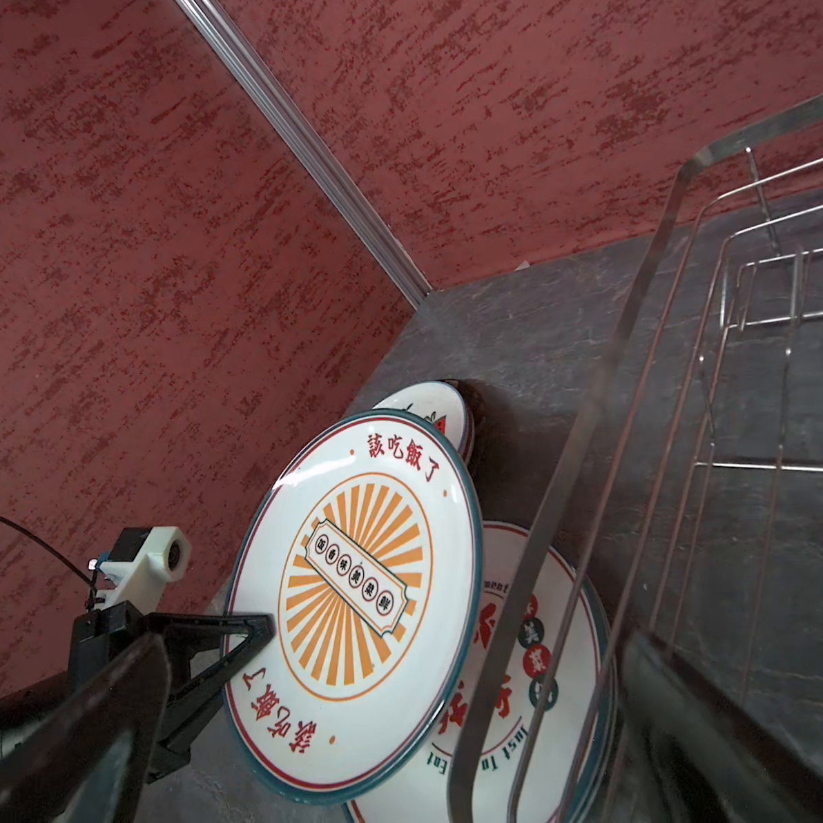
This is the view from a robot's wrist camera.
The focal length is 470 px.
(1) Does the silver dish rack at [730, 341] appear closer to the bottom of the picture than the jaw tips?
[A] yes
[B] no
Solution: B
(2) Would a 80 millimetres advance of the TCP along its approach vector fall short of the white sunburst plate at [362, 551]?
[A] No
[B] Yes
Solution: B
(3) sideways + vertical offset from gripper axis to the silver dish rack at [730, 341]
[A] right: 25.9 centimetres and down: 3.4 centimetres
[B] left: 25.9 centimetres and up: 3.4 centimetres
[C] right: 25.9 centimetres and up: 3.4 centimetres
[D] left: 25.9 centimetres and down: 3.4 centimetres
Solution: A
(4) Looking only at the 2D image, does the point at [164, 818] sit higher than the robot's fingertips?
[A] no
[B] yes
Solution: A
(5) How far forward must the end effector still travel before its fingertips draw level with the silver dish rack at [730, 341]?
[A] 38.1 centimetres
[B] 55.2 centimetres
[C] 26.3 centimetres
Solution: C
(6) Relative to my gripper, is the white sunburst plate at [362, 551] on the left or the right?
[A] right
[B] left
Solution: B
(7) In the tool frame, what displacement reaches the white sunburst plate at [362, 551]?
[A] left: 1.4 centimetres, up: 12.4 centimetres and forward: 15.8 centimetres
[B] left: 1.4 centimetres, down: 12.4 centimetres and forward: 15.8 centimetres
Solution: B
